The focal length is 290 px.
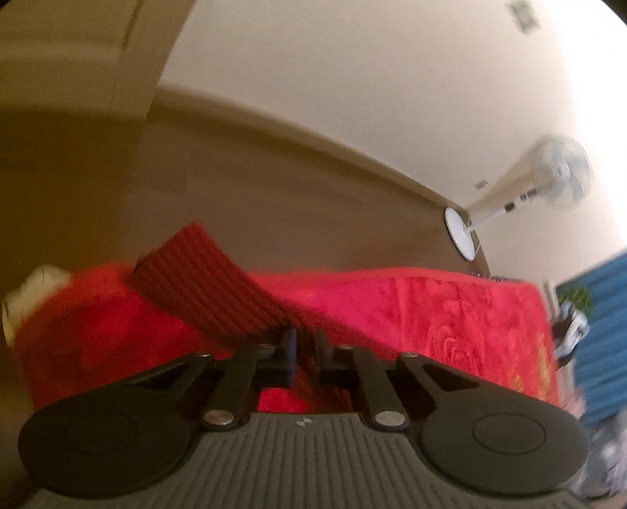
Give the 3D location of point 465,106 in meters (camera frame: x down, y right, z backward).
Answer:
(-0.688, 0.701, -1.012)

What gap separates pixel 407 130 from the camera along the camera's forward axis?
1.157m

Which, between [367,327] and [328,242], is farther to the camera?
[328,242]

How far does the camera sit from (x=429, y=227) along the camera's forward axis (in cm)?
160.3

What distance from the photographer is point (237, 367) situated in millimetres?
86

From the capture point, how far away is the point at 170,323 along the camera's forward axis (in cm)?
14.0

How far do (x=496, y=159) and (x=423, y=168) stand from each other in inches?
19.95

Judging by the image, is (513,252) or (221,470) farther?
(513,252)

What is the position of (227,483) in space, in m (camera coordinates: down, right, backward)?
(0.040, -0.014, -0.040)

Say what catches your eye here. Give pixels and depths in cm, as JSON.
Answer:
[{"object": "brown floor", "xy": [195, 172], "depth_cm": 80.6}]

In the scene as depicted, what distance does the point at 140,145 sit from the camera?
720 mm

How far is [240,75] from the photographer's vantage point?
2.618 ft

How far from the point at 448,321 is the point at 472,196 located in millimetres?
1849

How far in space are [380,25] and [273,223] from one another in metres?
0.740

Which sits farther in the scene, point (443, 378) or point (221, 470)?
point (443, 378)

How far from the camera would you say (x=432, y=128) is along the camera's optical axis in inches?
45.19

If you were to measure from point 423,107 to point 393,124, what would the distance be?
15.9 cm

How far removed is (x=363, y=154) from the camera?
1.293 metres
